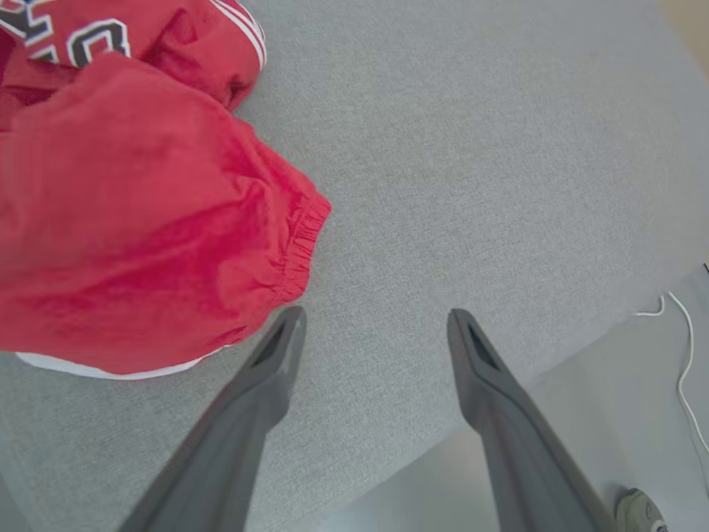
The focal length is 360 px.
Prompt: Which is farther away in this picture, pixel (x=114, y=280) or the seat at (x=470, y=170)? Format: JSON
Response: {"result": "seat at (x=470, y=170)"}

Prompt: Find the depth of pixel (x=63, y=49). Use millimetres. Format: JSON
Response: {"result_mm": 230}

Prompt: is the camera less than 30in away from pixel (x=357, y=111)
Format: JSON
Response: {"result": true}

